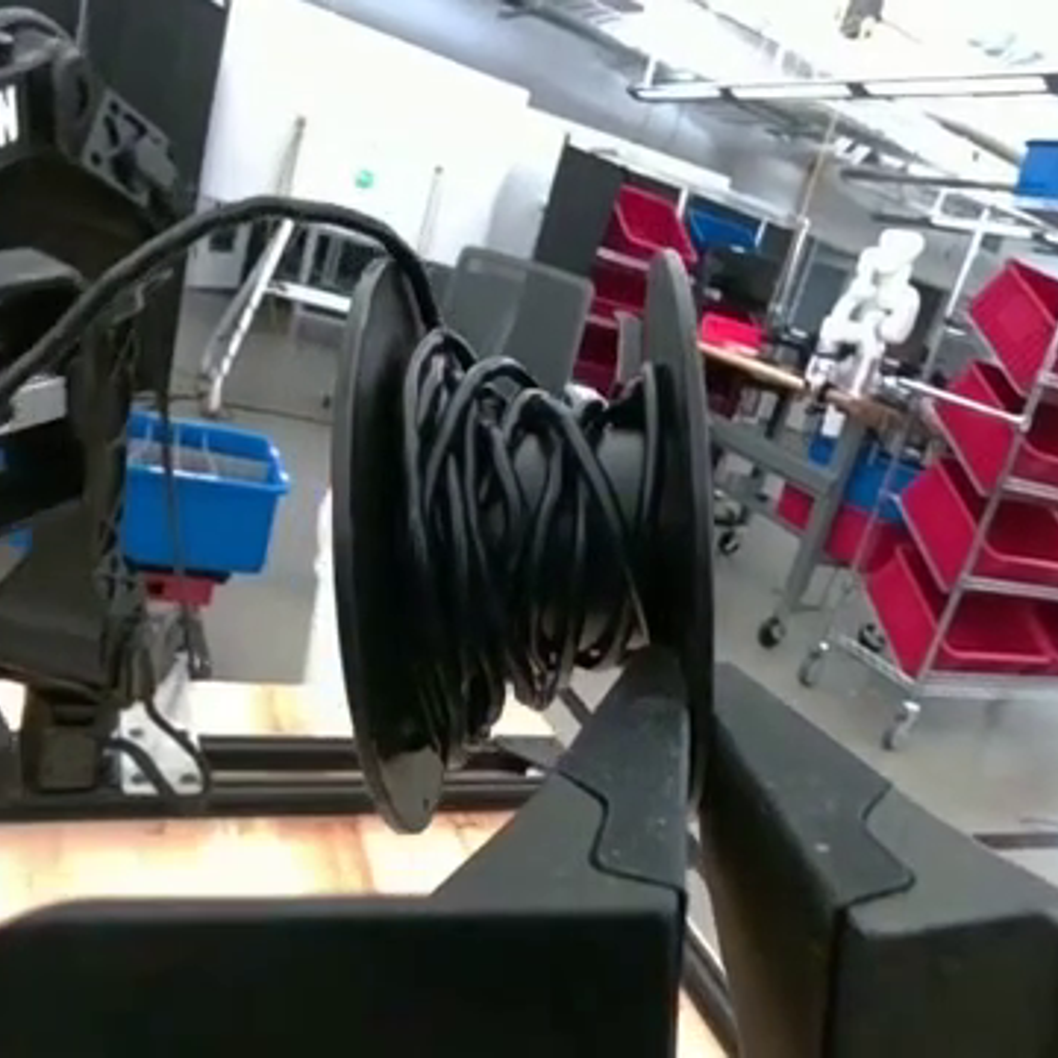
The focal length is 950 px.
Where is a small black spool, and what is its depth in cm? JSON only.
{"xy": [645, 577], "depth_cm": 11.5}
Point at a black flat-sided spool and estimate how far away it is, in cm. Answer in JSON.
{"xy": [404, 765], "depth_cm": 11.3}
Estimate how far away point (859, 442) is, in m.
3.437
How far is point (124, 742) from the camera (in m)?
0.594
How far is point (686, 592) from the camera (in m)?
0.104
